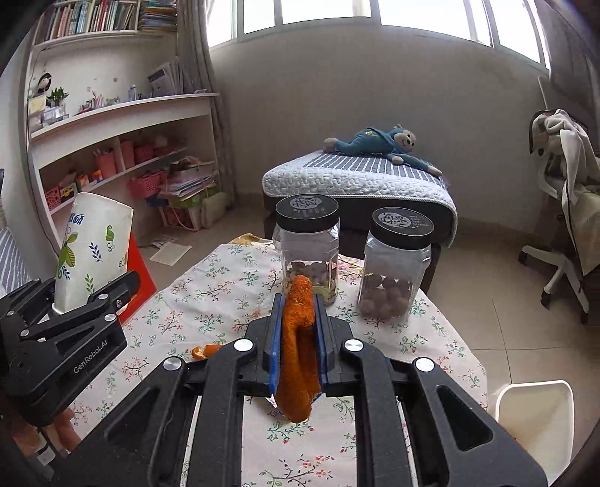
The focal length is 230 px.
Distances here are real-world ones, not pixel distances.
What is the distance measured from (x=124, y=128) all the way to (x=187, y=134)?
0.585 m

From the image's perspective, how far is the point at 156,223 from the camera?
50.79 inches

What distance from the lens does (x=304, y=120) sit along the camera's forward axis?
1.050 m

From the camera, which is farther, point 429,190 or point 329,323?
point 429,190

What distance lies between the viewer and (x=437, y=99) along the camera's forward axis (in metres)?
0.767

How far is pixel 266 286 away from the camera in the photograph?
42.1 centimetres

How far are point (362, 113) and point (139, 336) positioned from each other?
1.159m

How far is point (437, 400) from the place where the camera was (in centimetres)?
4.5

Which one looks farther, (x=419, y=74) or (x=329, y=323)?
(x=419, y=74)

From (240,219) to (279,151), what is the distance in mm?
438

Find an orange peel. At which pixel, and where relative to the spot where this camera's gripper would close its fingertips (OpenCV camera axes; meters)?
(297, 348), offset (-0.002, 0.007, -0.037)

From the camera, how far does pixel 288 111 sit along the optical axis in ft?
3.438

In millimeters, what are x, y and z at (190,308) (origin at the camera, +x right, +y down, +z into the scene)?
(-199, 115, 377)

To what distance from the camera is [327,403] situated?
234 millimetres

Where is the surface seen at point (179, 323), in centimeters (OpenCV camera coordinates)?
(-21.0, 13.6, 34.9)

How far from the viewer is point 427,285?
2.034 ft

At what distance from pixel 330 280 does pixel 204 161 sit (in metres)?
1.195

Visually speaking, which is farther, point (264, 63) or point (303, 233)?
point (264, 63)

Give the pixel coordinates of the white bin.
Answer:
(534, 419)
